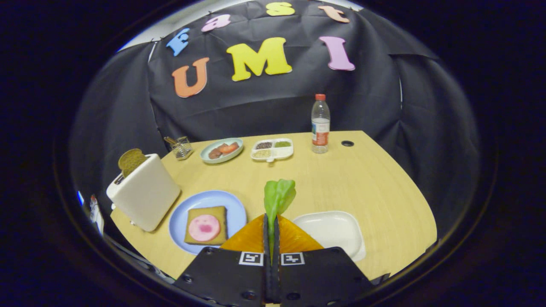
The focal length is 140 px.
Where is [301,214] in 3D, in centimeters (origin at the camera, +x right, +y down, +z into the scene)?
(5.3, 14.7, 27.2)

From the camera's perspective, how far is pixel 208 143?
0.76 metres

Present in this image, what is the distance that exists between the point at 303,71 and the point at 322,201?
0.74 meters

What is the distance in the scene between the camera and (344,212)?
22.7 cm

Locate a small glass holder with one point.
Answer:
[182, 146]

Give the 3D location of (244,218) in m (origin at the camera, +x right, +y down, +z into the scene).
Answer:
(-0.068, 0.148, 0.251)

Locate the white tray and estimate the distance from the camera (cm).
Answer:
[337,230], 20.7 cm

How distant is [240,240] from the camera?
0.271ft

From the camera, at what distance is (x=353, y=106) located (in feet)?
2.25

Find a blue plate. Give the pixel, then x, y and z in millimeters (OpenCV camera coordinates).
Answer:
(178,221), at (-240, 185, 231)

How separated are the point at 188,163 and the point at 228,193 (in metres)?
0.39

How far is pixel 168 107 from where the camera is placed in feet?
2.43

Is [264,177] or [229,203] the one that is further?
[264,177]

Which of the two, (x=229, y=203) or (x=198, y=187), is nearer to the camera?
(x=229, y=203)

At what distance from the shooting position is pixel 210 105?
75.8cm

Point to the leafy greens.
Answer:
(278, 196)

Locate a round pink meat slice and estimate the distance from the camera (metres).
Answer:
(204, 227), 0.208 metres

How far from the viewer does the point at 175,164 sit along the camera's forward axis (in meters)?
0.57

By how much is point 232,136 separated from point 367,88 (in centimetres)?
94.5

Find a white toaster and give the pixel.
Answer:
(144, 196)

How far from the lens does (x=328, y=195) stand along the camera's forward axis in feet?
1.01

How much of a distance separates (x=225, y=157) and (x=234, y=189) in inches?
7.55

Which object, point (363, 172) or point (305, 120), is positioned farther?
point (305, 120)
